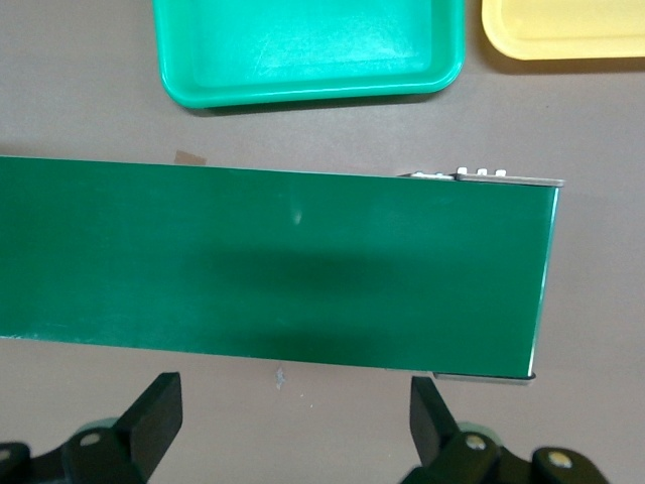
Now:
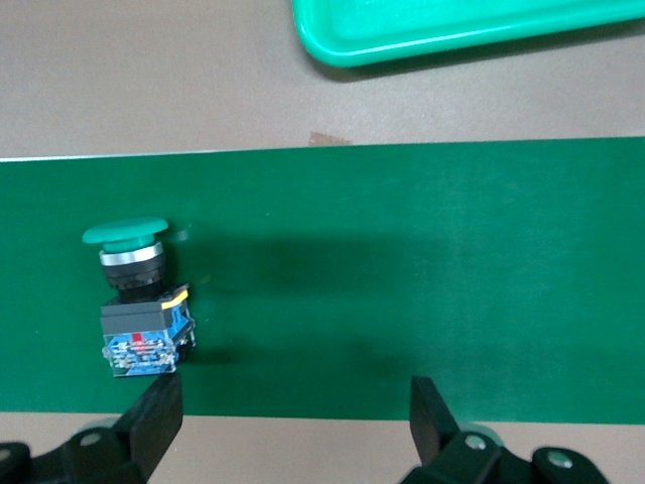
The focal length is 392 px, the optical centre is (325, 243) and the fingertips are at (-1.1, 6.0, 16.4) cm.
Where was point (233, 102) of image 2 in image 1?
[122, 123]
